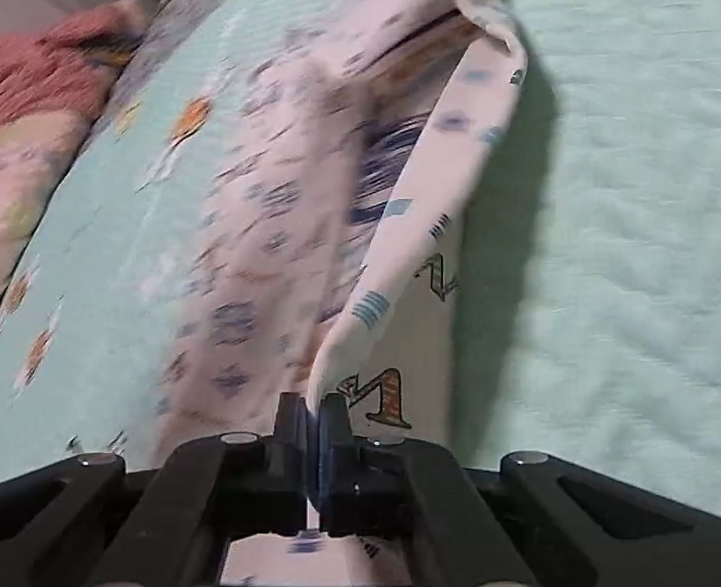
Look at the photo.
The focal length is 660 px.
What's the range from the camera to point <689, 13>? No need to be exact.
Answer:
Roughly 21 centimetres from the viewpoint.
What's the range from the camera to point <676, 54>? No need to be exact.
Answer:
Roughly 21 centimetres from the viewpoint.
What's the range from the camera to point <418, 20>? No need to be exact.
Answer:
Roughly 38 centimetres from the viewpoint.
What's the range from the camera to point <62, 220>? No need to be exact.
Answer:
Roughly 106 centimetres from the viewpoint.
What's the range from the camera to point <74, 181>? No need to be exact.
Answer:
Roughly 120 centimetres from the viewpoint.
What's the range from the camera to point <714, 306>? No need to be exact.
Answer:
Roughly 16 centimetres from the viewpoint.
